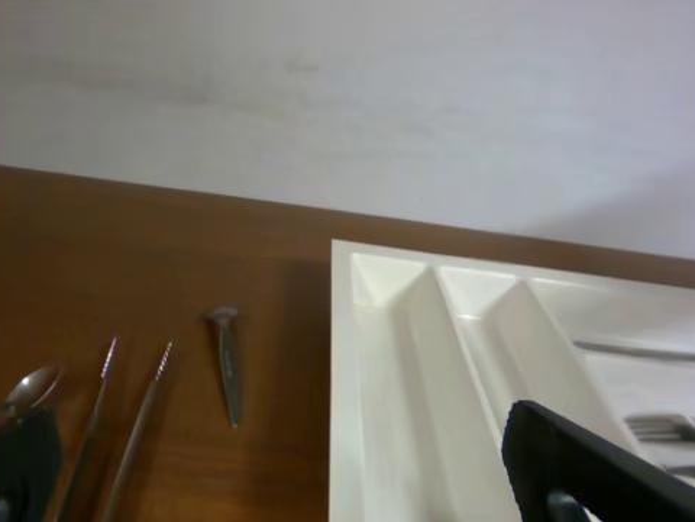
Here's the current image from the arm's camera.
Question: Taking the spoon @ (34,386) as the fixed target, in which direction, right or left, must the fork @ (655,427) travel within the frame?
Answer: left

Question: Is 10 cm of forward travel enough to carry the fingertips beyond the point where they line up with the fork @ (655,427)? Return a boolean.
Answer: False

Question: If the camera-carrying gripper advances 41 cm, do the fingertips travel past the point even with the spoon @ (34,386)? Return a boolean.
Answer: True

